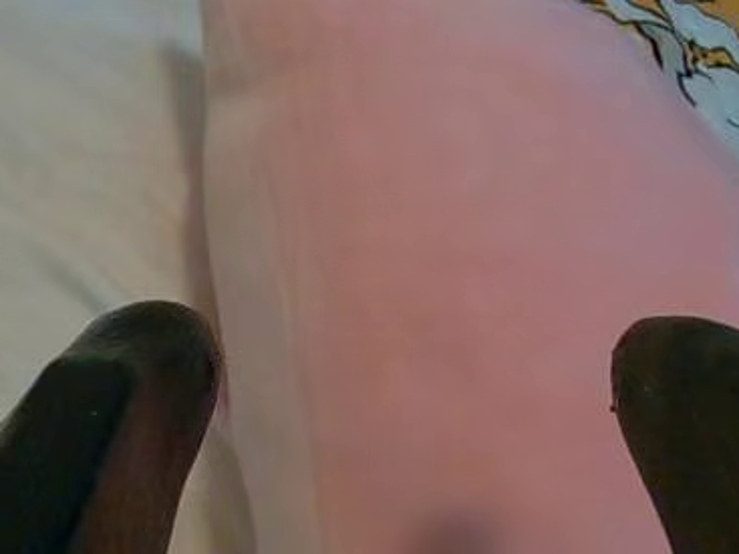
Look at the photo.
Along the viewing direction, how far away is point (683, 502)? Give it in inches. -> around 3.6 inches
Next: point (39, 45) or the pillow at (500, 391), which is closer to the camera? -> the pillow at (500, 391)
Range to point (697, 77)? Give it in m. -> around 0.657 meters
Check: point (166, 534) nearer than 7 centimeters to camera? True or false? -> false
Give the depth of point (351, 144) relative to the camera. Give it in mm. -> around 232 millimeters
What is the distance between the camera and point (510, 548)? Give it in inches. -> around 6.2 inches
